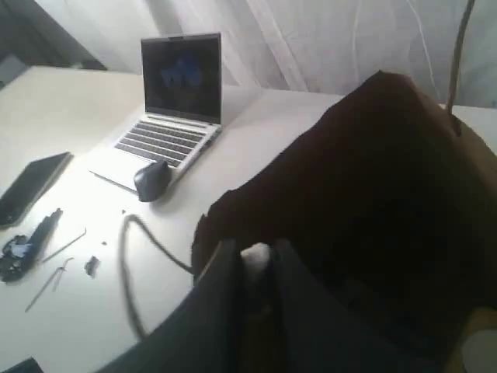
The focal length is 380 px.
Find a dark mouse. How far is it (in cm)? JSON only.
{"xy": [151, 179], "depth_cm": 73.4}
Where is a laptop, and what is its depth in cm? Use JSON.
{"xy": [175, 102], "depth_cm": 91.4}
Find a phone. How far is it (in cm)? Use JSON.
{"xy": [31, 183], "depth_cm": 99.7}
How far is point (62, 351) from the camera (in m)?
0.57
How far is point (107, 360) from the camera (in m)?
0.53
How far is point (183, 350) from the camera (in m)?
0.06
